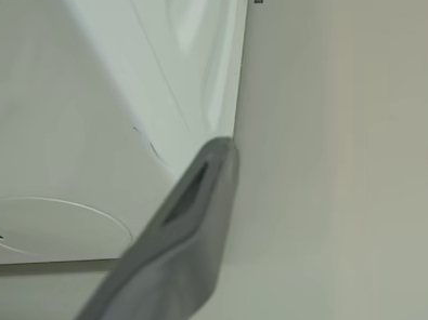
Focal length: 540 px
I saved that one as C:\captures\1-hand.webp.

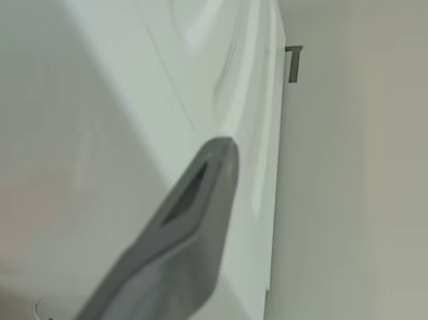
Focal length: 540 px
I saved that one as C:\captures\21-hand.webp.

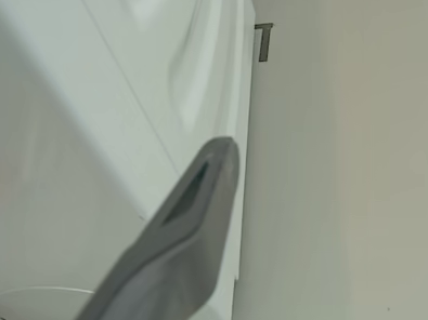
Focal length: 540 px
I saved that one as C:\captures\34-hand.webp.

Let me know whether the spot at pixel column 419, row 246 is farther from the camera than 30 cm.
yes

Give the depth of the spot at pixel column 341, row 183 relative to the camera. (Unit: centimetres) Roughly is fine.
55 cm

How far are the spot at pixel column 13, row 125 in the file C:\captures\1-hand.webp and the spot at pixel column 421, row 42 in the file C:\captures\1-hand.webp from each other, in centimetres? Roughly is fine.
46 cm

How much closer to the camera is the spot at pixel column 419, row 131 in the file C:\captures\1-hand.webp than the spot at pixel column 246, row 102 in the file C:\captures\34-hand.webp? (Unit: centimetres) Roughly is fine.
9 cm

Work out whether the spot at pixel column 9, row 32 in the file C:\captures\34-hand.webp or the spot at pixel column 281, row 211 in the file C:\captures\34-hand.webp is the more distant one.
the spot at pixel column 281, row 211 in the file C:\captures\34-hand.webp

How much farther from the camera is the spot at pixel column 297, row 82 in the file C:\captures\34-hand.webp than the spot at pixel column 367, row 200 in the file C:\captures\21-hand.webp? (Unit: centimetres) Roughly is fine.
10 cm

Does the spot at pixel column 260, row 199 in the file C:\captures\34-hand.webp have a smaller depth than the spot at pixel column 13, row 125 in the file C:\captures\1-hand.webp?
no

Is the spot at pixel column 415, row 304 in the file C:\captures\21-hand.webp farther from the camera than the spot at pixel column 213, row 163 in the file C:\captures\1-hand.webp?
yes

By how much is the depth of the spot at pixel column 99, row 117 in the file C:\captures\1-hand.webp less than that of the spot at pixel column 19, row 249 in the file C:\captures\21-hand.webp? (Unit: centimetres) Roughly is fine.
7 cm

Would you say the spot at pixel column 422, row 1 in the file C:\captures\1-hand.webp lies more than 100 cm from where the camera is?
no

